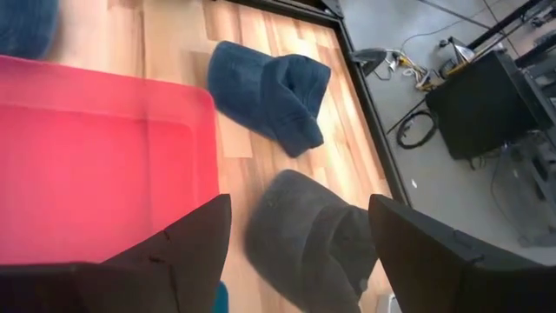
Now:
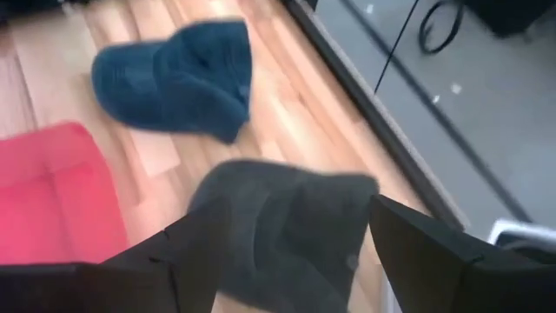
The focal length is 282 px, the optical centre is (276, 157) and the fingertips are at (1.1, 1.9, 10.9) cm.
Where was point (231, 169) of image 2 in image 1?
[295, 177]
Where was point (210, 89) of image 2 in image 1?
[306, 111]
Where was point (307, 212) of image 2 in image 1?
[348, 232]
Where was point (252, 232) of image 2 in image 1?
[307, 231]
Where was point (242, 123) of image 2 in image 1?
[314, 146]
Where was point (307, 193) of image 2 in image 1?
[354, 216]
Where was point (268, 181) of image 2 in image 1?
[322, 197]
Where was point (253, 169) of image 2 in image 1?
[311, 184]
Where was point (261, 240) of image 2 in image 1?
[313, 240]
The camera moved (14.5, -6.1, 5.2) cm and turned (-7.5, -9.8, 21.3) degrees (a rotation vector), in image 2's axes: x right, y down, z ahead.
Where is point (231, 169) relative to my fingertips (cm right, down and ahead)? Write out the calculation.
Match in image 1: (295, 177)
Lens distortion: small
With the camera's turn undone = (295, 177) rotated by (7.5, 9.8, -21.3) degrees = (343, 123)
Parallax in x = 343 - 231 = 112 px
Pixels from centre = 343 - 276 = 67 px
Depth = (focal length * move right - pixels from centre * move ahead) / parallax = (282 * 14.5 - 67 * 5.2) / 112 = (4089 - 348.4) / 112 = 3740.6 / 112 = 33.4 cm
Right of the camera = (x - centre x) * depth / focal length = (231 - 276) * 33.4 / 282 = -5.3 cm
Down from the camera = (y - centre y) * depth / focal length = (169 - 157) * 33.4 / 282 = 1.4 cm
From the fingertips = (right, down, depth) - fingertips = (-5.3, 1.4, 33.4) - (1.1, 1.9, 10.9) = (-6.4, -0.5, 22.5) cm
Between the fingers? no
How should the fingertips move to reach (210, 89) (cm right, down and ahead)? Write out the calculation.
Match in image 1: (306, 111)
Lens distortion: small
With the camera's turn undone = (306, 111) rotated by (7.5, 9.8, -21.3) degrees = (330, 53)
Parallax in x = 330 - 210 = 120 px
Pixels from centre = 330 - 276 = 54 px
Depth = (focal length * move right - pixels from centre * move ahead) / parallax = (282 * 14.5 - 54 * 5.2) / 120 = (4089 - 280.8) / 120 = 3808.2 / 120 = 31.7 cm
Right of the camera = (x - centre x) * depth / focal length = (210 - 276) * 31.7 / 282 = -7.4 cm
Down from the camera = (y - centre y) * depth / focal length = (89 - 157) * 31.7 / 282 = -7.6 cm
From the fingertips = (right, down, depth) - fingertips = (-7.4, -7.6, 31.7) - (1.1, 1.9, 10.9) = (-8.5, -9.5, 20.8) cm
Between the fingers? no
